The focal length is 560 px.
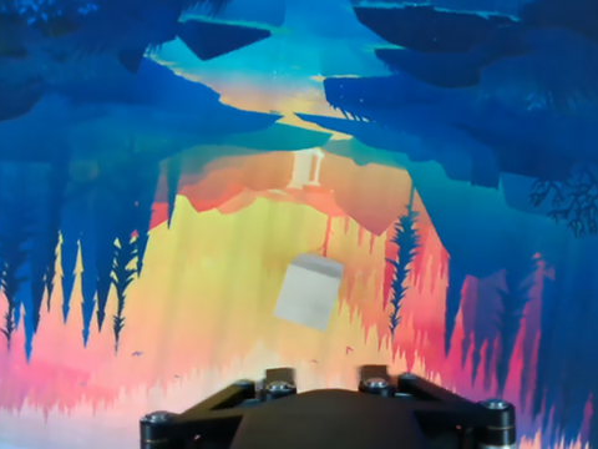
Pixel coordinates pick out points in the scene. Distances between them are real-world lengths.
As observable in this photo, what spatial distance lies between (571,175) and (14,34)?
16.62 inches

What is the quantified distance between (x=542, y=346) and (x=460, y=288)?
74 mm

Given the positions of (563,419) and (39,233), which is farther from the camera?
(39,233)

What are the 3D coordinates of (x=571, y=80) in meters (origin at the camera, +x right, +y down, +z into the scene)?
(0.194, -0.103, 0.394)

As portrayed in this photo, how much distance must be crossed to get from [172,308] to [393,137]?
8.29 inches

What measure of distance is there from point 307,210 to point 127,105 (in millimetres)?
154

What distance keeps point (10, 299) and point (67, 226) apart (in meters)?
0.07

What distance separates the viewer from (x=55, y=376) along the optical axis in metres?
0.45

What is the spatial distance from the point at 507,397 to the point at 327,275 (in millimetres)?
207

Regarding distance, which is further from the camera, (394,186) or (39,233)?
(39,233)

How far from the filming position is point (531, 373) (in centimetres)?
41.2

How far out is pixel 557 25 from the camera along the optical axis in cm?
39.3

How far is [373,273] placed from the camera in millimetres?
419

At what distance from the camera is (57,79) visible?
43.2 centimetres

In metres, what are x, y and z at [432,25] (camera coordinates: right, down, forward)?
(0.096, -0.142, 0.401)

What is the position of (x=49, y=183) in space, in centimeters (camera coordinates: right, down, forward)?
(-18.8, -3.0, 43.8)

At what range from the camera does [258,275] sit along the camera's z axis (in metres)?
0.43

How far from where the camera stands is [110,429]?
44.7cm

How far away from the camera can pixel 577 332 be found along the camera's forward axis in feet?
1.33

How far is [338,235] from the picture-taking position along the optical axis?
0.42 metres
